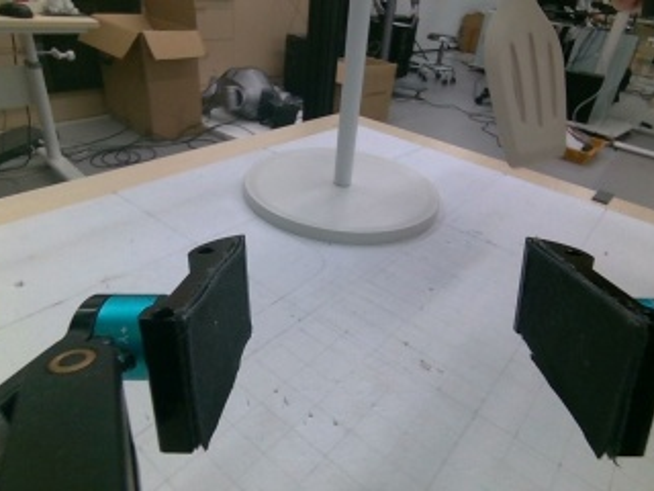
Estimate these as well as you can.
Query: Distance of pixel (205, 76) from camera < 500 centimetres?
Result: yes
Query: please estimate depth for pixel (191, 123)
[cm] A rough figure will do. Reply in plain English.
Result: The range from the camera to pixel (191, 123) is 241 centimetres.
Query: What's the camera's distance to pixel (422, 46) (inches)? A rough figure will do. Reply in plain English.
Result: Seen from the camera, pixel (422, 46) lies at a depth of 172 inches.
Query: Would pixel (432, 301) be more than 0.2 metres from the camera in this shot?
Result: yes
